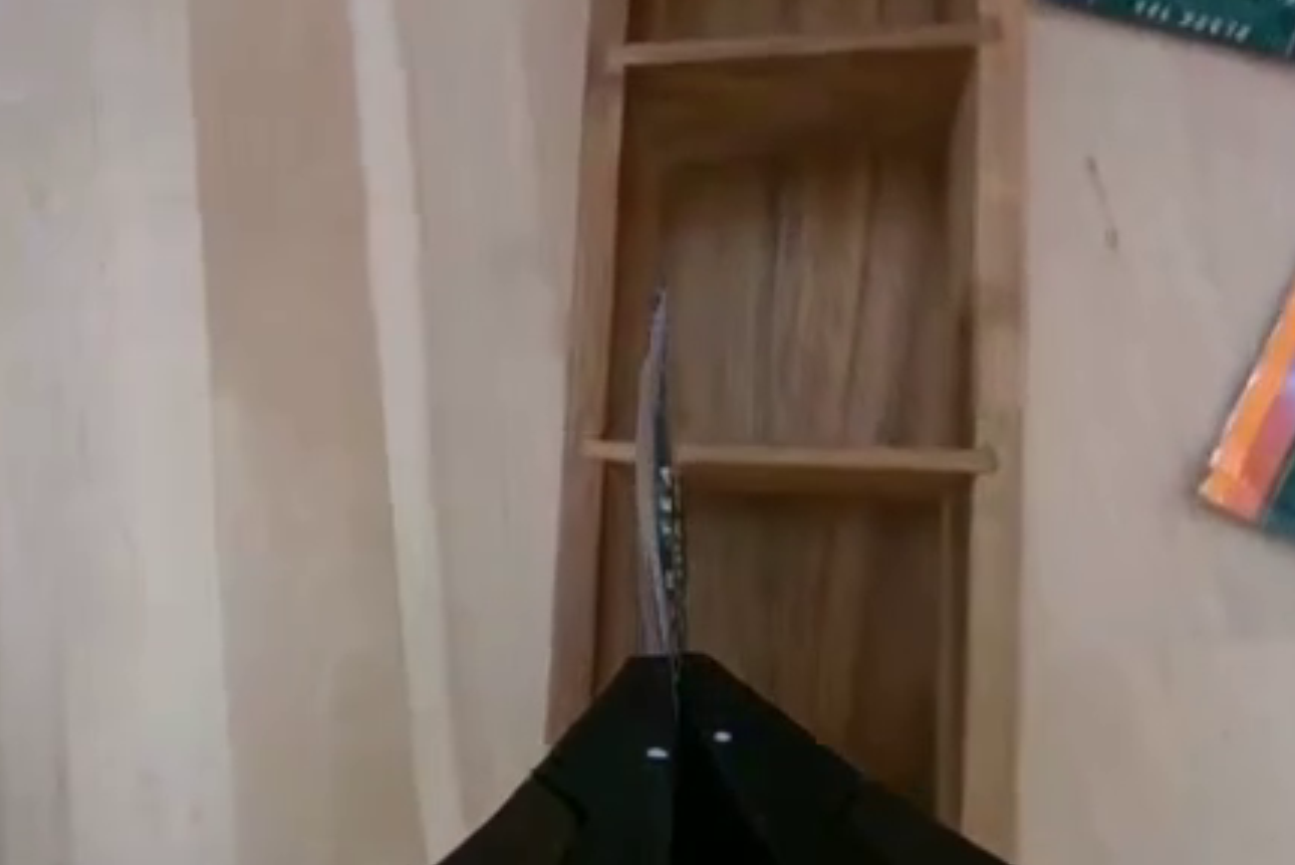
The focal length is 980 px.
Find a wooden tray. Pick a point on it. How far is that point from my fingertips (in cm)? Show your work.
Where the fingertips would meet: pixel (674, 696), depth: about 11.0 cm
Wooden tray: pixel (805, 94), depth: about 18.9 cm
Forward = object depth - fingertip depth = 18.9 - 11.0 = 7.9 cm
Right of the fingertips: about 3.3 cm
Down from the fingertips: about -10.3 cm
Total distance = sqrt(forward^2 + right^2 + down^2) = sqrt(7.9^2 + 3.3^2 + (-10.3)^2) = 13.4 cm
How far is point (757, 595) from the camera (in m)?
0.203
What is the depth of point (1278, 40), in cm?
20.3
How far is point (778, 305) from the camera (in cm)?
21.5
